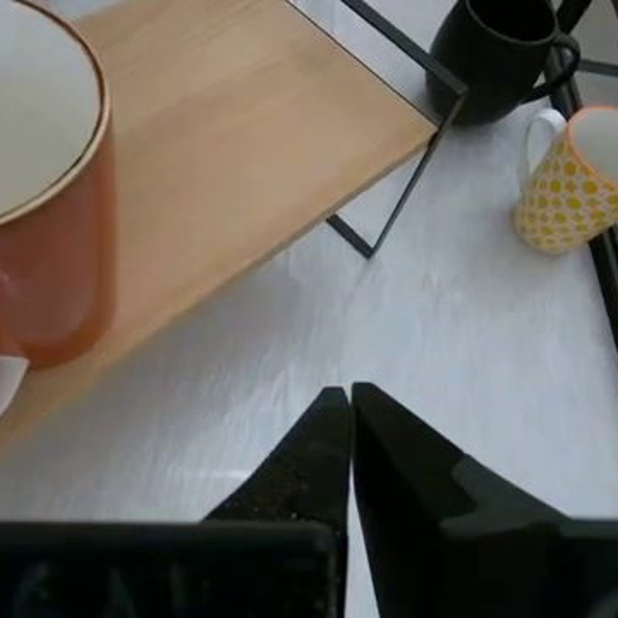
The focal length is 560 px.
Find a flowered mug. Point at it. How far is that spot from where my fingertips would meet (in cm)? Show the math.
Where the fingertips would meet: pixel (341, 408), depth ≈ 10.9 cm
Flowered mug: pixel (569, 177), depth ≈ 42.6 cm
Ahead = object depth - fingertip depth = 42.6 - 10.9 = 31.7 cm
Right of the fingertips ≈ 20.7 cm
Down from the fingertips ≈ -12.3 cm
Total distance = √(ahead² + right² + down²) = √(31.7² + 20.7² + (-12.3)²) = 39.8 cm
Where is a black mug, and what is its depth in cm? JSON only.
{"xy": [496, 36], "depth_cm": 46.0}
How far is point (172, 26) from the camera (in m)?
0.350
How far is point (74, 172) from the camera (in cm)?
14.5
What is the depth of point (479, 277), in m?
0.479
